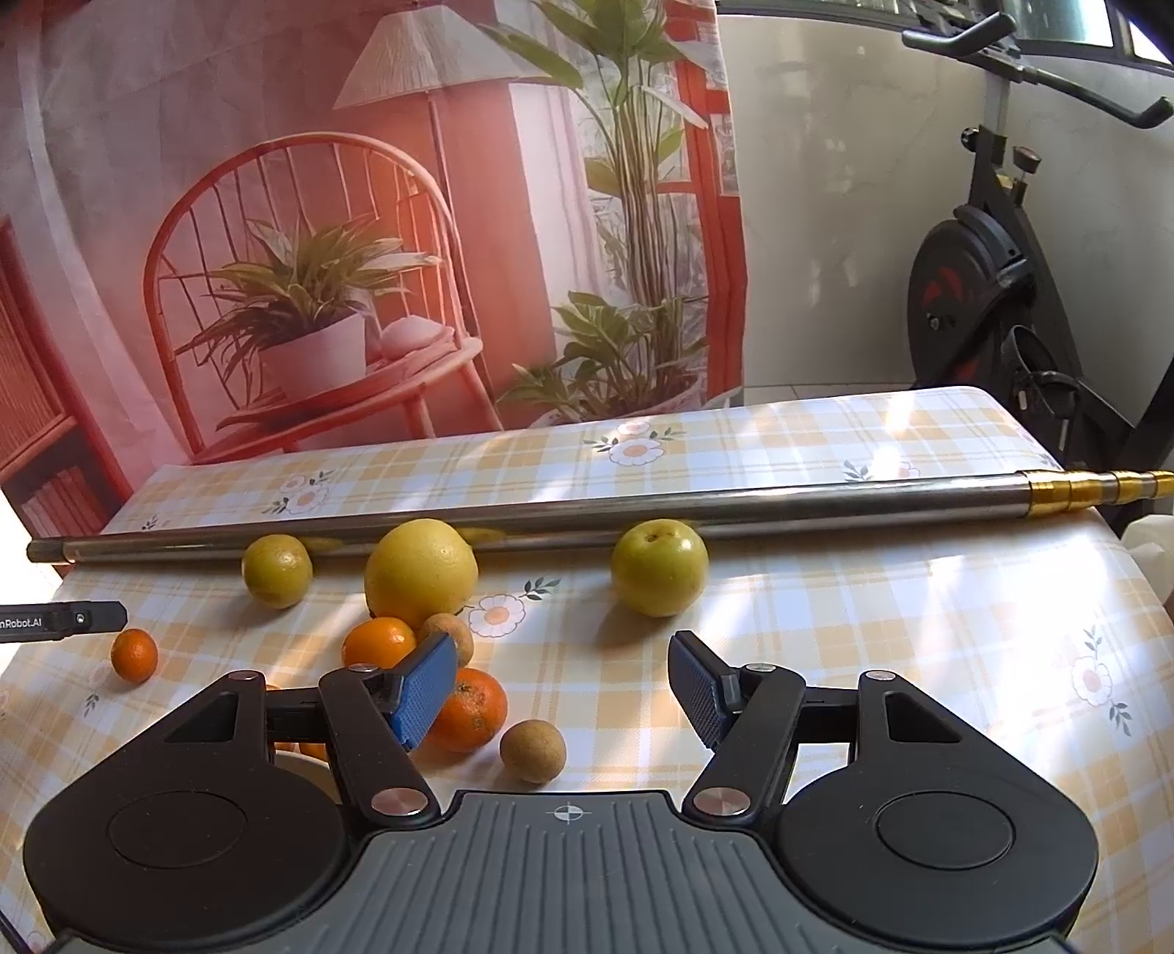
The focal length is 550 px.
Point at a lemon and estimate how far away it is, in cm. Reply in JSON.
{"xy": [421, 574], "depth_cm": 26.2}
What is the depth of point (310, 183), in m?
0.50
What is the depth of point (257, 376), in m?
0.59
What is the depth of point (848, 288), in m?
1.15
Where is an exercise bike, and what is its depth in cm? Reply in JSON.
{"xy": [990, 293], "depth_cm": 68.0}
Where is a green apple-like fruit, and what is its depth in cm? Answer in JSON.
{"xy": [660, 566], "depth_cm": 24.7}
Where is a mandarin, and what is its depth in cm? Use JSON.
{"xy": [469, 708], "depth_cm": 21.4}
